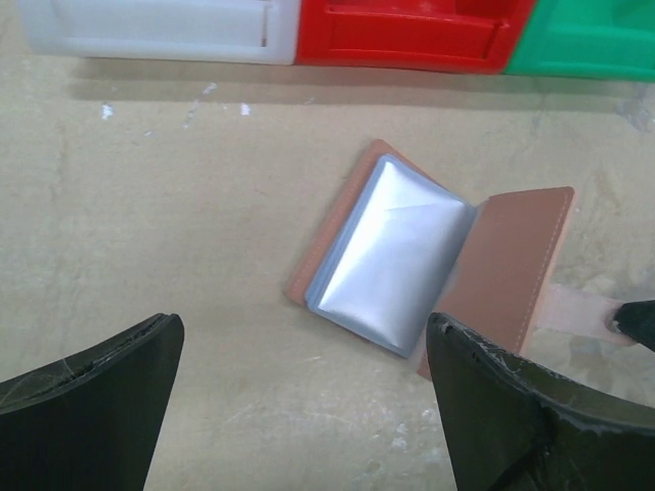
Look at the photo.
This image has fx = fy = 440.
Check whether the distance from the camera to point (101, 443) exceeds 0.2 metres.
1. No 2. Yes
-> 1.
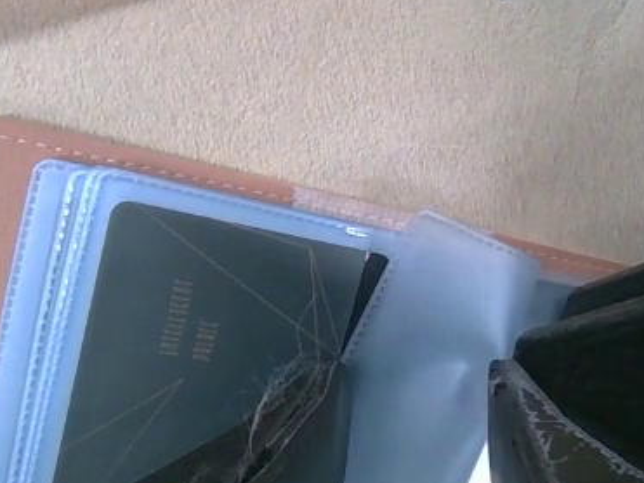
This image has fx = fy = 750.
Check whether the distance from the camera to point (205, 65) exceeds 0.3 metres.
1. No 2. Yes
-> 1.
